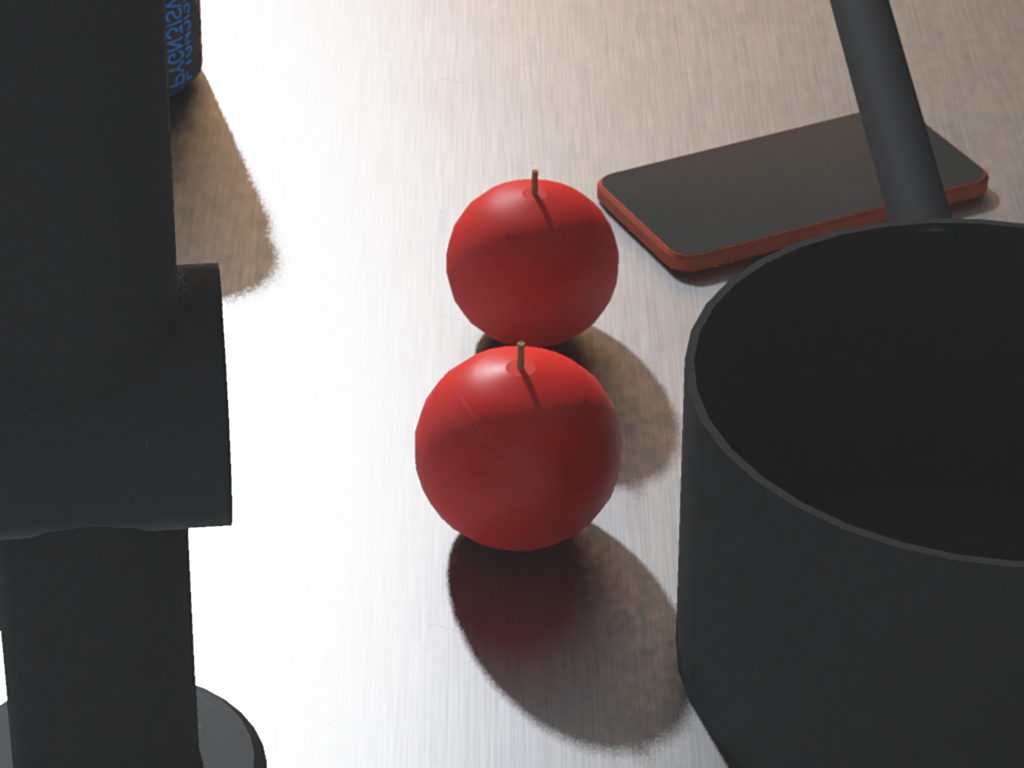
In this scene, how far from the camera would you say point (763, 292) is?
3.397ft

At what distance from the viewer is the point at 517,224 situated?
115.7 centimetres

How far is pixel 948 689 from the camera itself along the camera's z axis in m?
0.922

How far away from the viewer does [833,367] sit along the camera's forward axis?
107.6 cm

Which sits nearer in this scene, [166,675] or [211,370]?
[211,370]

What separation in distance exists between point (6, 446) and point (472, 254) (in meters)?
0.369

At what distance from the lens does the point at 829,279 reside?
1.054 metres

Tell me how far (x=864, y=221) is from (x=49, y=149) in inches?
22.53

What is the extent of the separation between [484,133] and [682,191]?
104 mm

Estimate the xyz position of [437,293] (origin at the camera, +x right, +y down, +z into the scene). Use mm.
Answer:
(-30, -36, 1225)

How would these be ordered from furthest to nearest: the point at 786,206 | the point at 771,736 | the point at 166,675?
1. the point at 786,206
2. the point at 771,736
3. the point at 166,675

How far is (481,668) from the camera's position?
1028mm

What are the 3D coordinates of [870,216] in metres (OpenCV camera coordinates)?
(0.150, -0.070, 1.271)

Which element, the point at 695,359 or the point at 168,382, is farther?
the point at 695,359

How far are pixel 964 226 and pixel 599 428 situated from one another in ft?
0.475

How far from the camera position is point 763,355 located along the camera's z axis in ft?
3.447

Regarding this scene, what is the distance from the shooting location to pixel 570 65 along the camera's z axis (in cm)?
138.9
